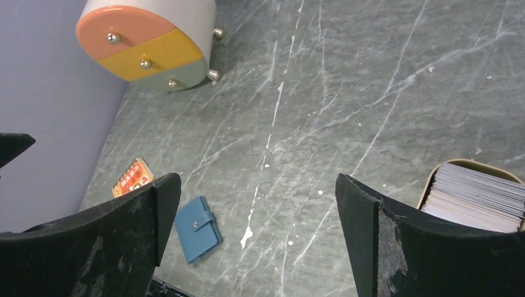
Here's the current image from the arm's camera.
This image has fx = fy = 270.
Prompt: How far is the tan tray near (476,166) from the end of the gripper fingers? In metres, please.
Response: The separation between the fingertips and the tan tray near (476,166) measures 0.310 m.

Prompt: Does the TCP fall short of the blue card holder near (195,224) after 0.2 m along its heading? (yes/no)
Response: no

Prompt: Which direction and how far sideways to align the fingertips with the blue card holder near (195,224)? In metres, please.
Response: The arm's lateral step to align the jaws with the blue card holder near (195,224) is 0.129 m left.

